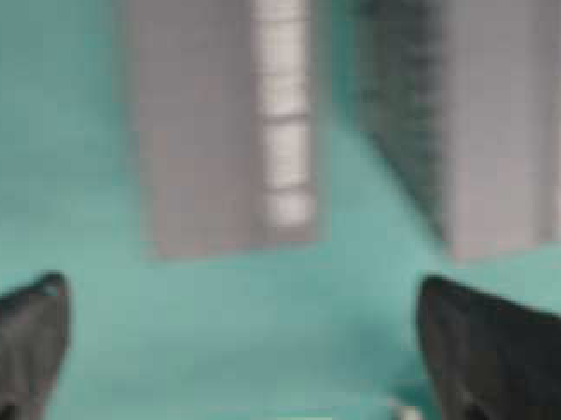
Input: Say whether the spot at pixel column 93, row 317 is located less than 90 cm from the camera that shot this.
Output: yep
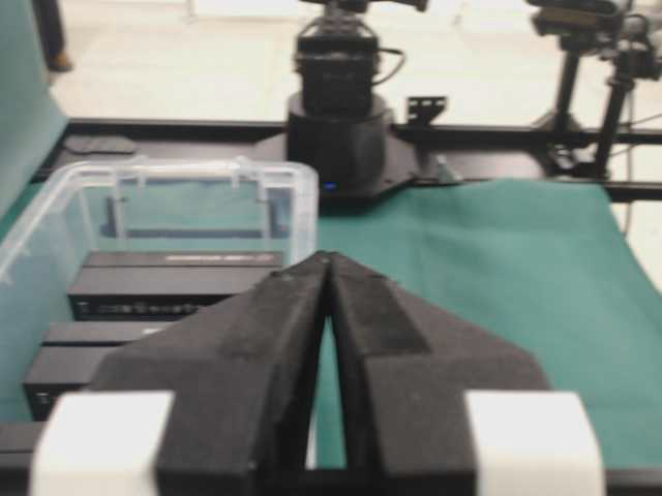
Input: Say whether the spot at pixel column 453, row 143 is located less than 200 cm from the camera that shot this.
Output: yep
